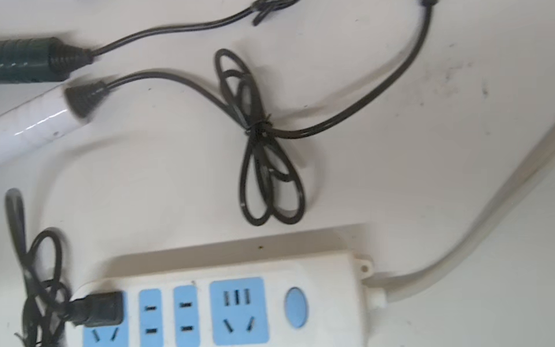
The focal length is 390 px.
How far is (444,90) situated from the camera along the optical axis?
0.264 meters

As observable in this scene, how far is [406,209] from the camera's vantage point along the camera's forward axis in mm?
251

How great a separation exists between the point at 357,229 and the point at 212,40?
6.73 inches

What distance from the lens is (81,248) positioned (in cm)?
28.0

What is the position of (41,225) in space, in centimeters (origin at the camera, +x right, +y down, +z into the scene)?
(-19.0, 3.9, 29.0)

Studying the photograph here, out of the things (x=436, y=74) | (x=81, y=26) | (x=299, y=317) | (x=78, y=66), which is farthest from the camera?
(x=81, y=26)

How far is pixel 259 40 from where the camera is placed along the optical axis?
29.3 cm

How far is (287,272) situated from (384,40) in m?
0.161

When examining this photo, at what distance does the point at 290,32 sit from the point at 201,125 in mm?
91

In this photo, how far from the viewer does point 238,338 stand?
0.223m

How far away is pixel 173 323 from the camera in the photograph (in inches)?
9.03

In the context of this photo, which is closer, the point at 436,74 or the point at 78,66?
the point at 436,74

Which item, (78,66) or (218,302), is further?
(78,66)

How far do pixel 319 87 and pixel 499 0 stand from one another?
0.399 ft

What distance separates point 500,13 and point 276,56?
5.66 inches

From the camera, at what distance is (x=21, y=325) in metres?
0.272

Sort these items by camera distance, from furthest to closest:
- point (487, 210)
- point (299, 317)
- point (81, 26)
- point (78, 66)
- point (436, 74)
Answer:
point (81, 26)
point (78, 66)
point (436, 74)
point (487, 210)
point (299, 317)

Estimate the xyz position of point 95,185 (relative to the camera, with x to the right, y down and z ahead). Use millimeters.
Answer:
(-144, 9, 290)

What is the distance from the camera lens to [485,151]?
0.251 m

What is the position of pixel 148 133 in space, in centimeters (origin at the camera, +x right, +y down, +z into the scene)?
(-10.1, -2.9, 29.1)

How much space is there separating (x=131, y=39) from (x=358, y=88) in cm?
18.7

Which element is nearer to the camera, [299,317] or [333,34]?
[299,317]

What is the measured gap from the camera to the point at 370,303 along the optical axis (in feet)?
0.764
